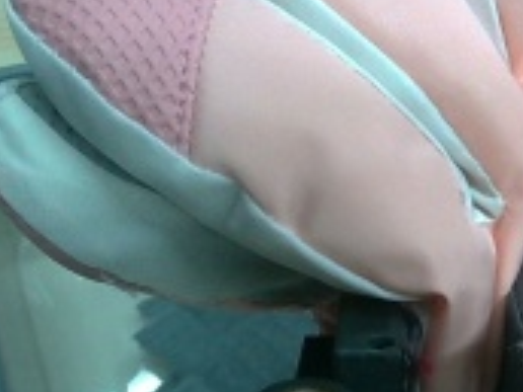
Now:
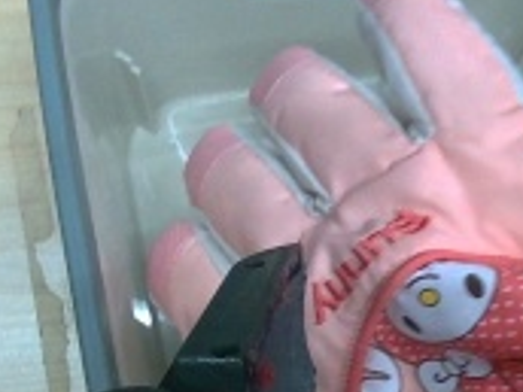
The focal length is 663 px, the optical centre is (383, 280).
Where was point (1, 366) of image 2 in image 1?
out of view
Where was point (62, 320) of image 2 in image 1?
out of view
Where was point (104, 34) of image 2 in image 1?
out of view
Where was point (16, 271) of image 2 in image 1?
out of view
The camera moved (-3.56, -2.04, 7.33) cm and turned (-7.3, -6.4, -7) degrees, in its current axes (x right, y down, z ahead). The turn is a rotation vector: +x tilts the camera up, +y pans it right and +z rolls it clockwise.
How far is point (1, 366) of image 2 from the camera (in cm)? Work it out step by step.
In image 1: out of view, so can't triangulate
Estimated depth: about 21.0 cm
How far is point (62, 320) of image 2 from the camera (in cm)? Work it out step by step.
In image 1: out of view, so can't triangulate
Estimated depth: about 21.9 cm
